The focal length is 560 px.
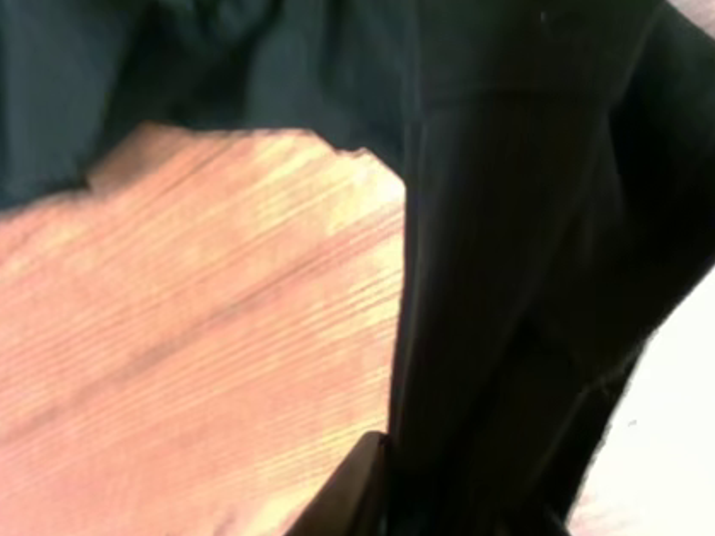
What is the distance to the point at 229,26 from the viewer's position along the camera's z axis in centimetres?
17.3

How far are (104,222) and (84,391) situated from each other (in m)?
0.093

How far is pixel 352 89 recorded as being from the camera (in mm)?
174

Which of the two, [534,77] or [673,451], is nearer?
[534,77]

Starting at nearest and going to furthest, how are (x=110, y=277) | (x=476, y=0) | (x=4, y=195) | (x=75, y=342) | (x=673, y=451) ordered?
1. (x=476, y=0)
2. (x=673, y=451)
3. (x=4, y=195)
4. (x=110, y=277)
5. (x=75, y=342)

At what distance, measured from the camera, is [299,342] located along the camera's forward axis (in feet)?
0.747

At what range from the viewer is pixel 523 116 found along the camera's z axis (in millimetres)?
143

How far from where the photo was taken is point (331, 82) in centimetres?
17.5

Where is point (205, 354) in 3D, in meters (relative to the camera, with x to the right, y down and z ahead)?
(-0.063, 0.037, 0.247)

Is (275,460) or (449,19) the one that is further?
(275,460)

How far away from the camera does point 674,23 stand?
13.8 cm

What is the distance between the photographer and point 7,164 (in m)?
0.204

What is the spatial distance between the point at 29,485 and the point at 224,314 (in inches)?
7.21

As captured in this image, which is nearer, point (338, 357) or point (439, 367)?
point (439, 367)

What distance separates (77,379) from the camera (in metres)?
0.279

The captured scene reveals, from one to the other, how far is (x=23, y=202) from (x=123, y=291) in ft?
0.166

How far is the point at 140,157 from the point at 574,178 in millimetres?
157

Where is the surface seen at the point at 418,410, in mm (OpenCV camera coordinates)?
(13, 29, 114)

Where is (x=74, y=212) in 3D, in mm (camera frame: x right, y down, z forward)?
(-112, -22, 239)

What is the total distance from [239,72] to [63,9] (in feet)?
0.158

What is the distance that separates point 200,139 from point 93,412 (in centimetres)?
15.7

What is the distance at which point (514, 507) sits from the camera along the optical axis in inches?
2.63

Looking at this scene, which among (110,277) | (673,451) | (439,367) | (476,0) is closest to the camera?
(439,367)
